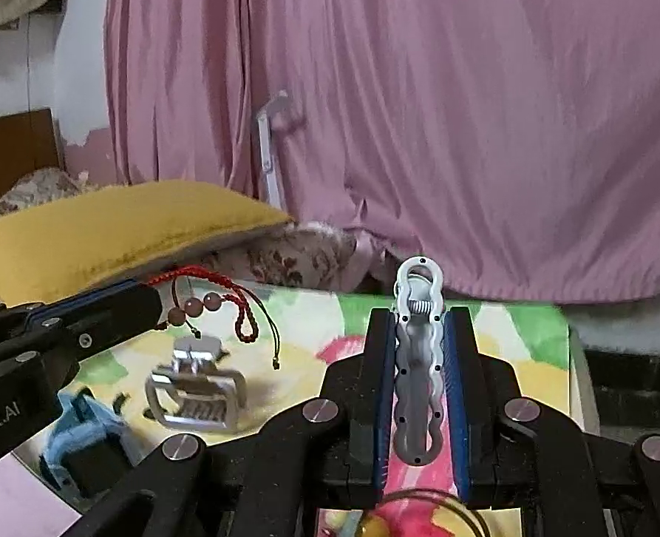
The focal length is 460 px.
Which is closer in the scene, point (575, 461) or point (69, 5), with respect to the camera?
point (575, 461)

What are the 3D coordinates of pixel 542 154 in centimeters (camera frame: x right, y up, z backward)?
(53.0, 28.0, -102.7)

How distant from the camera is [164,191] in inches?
33.74

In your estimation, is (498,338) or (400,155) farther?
(400,155)

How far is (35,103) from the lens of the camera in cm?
206.9

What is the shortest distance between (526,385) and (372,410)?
0.738ft

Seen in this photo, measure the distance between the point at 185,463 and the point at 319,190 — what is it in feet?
4.53

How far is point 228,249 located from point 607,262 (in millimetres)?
951

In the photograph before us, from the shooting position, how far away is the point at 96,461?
0.20 meters

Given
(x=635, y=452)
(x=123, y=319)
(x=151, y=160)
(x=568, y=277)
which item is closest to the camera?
(x=635, y=452)

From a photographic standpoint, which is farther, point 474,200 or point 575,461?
point 474,200

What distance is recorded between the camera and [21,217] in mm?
644

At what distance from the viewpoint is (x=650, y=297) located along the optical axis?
1.04m

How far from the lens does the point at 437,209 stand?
4.157 ft

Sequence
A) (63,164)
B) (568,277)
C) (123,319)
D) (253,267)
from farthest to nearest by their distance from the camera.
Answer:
(63,164) > (568,277) > (253,267) > (123,319)

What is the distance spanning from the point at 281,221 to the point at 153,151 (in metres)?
1.13

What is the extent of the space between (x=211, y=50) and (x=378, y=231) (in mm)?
846

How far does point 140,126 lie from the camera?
1.76m

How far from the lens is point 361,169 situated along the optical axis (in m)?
1.34

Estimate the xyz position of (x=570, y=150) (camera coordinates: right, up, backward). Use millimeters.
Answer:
(591, 284, -980)

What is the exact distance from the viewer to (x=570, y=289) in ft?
3.72

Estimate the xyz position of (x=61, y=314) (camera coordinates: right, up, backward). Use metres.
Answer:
(-0.090, -0.018, -0.132)

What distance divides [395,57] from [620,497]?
49.33 inches
